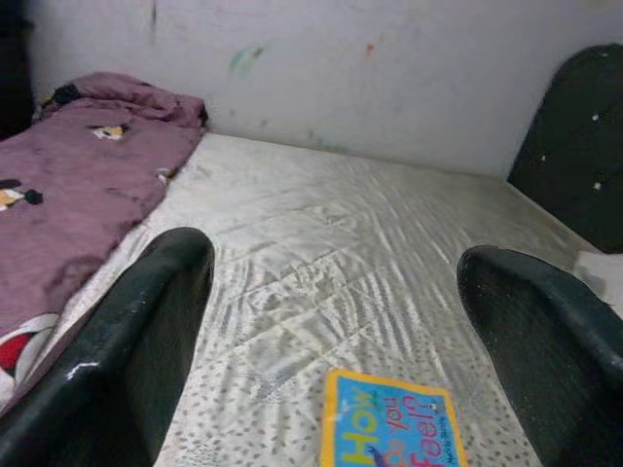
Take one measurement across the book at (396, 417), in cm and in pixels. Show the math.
Actual span ≈ 18.0 cm
Endpoints: (322, 417), (455, 417)
Apparent span = 455 - 322 = 133 px
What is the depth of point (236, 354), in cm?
56.3
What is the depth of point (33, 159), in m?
0.915
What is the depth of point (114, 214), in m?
0.778
